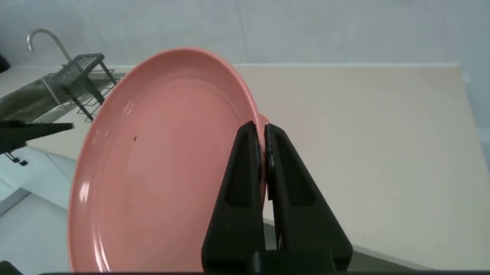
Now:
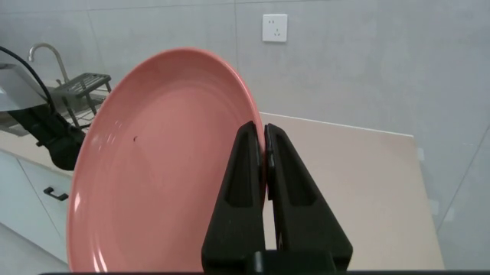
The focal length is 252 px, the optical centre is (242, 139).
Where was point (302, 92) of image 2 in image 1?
[318, 32]
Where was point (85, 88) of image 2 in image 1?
[81, 71]
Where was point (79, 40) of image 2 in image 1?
[72, 18]
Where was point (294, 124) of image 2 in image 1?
[311, 73]
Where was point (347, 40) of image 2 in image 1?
out of view
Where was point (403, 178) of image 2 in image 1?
[449, 120]
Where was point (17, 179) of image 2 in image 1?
[51, 169]
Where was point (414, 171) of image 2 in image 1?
[464, 109]
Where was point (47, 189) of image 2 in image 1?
hidden
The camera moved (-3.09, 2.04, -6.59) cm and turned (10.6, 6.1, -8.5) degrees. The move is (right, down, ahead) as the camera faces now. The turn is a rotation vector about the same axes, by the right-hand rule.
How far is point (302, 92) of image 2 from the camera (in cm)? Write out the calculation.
In image 1: (318, 32)
Lens distortion: small
With the camera's turn undone = (318, 32) rotated by (-10.6, -6.1, 8.5) degrees = (297, 95)
Parallax in x = 297 − 302 = -5 px, too small to triangulate
Estimated depth ≈ 89.3 cm
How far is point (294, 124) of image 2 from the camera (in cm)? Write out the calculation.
In image 1: (311, 73)
Lens distortion: small
With the camera's turn undone = (311, 73) rotated by (-10.6, -6.1, 8.5) degrees = (287, 130)
Parallax in x = 287 − 294 = -7 px, too small to triangulate
Estimated depth ≈ 86.6 cm
